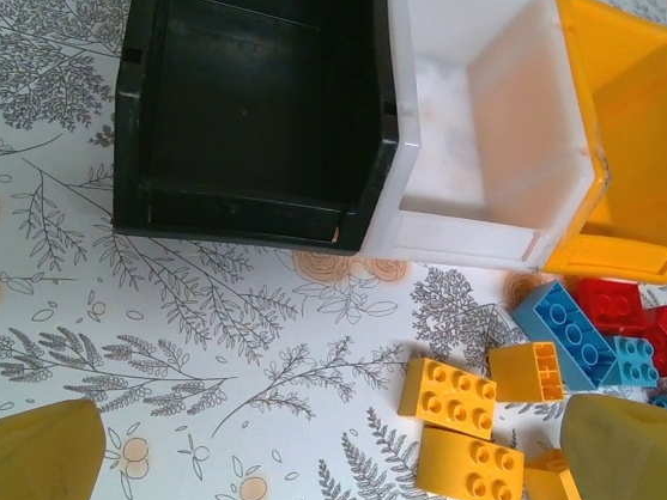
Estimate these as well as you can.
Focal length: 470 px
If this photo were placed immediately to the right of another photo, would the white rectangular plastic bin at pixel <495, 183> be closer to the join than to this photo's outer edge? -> no
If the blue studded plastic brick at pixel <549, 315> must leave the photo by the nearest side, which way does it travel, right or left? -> right
